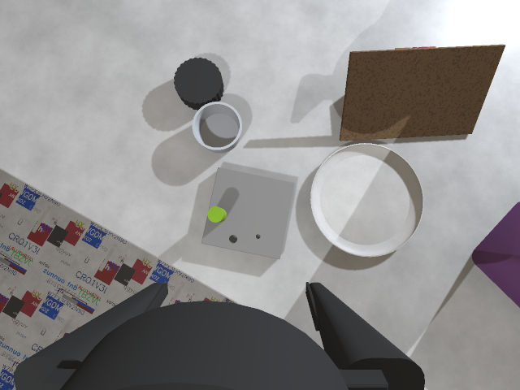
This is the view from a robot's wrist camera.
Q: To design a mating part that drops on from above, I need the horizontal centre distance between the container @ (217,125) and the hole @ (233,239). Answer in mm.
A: 132
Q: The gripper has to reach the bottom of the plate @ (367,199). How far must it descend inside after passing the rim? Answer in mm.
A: 8
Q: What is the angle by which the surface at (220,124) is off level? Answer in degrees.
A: 0
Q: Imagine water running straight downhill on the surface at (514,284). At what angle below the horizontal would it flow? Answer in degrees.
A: 90
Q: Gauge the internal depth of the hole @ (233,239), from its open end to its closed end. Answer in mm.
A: 9
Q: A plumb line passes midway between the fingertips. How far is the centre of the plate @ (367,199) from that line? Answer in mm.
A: 156
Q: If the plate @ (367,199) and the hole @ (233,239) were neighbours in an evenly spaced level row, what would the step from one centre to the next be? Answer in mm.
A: 167
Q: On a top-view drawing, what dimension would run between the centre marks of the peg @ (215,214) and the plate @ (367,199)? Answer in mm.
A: 177
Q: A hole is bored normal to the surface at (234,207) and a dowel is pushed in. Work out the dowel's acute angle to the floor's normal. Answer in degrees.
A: 0
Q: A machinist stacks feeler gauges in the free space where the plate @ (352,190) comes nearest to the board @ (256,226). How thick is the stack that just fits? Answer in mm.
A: 21
